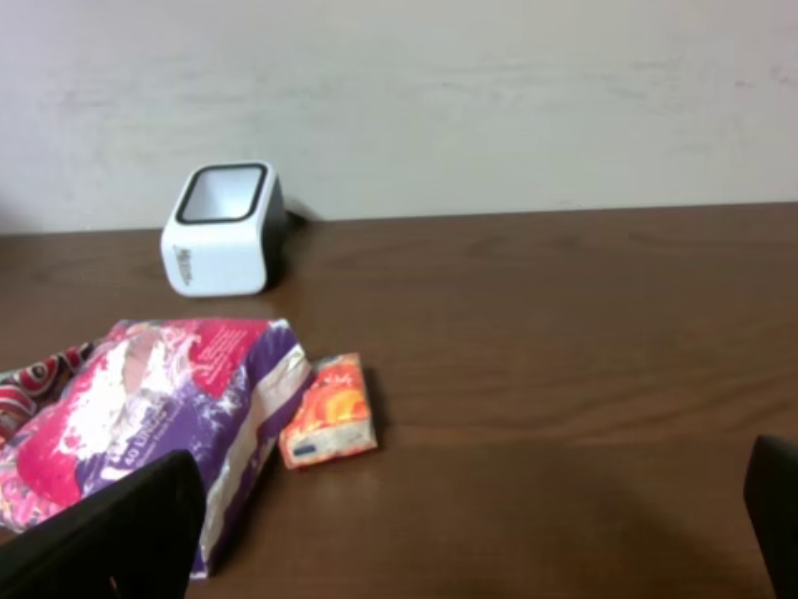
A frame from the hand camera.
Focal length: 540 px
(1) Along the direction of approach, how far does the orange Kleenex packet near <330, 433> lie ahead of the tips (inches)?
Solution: 6.5 inches
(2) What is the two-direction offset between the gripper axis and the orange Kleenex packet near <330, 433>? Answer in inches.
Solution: left by 2.9 inches, down by 4.7 inches
